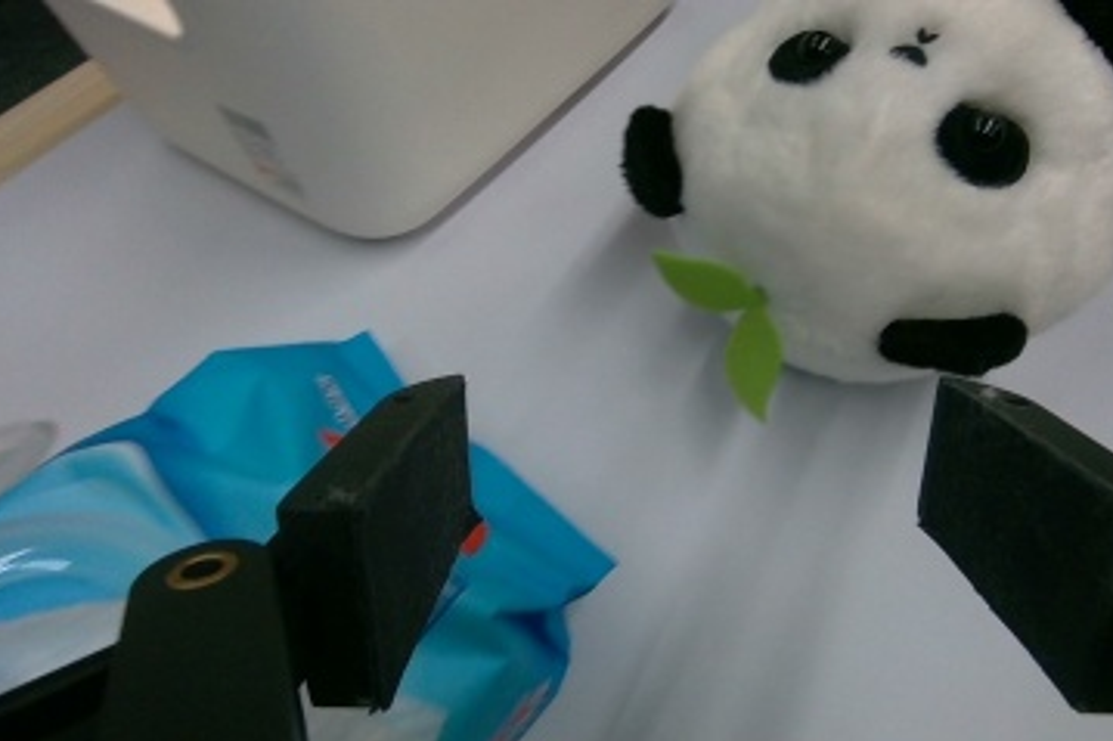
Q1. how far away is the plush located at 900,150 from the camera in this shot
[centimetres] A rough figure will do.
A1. approx. 17 cm

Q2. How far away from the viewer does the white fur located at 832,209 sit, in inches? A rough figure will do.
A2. approx. 7 in

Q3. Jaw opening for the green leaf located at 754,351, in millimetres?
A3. approx. 17 mm

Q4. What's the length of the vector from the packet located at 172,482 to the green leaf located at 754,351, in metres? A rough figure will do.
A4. approx. 0.15 m

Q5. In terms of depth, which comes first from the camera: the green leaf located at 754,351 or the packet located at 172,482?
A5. the packet

